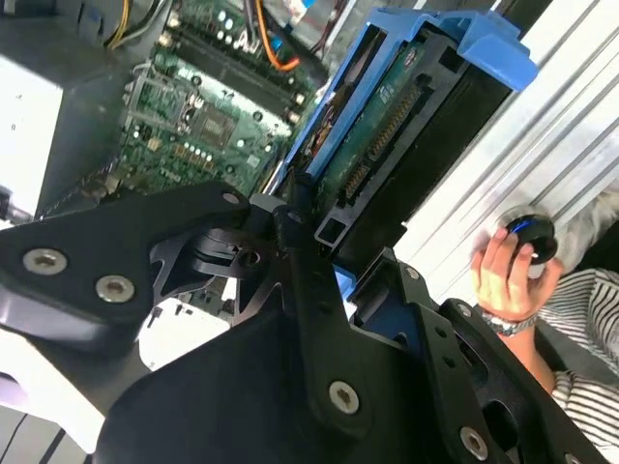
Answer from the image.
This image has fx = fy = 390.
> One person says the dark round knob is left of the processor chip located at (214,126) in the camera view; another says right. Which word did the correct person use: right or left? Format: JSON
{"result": "right"}
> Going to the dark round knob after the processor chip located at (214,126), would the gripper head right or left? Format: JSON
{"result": "right"}
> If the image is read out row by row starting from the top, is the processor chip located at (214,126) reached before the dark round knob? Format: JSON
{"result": "yes"}
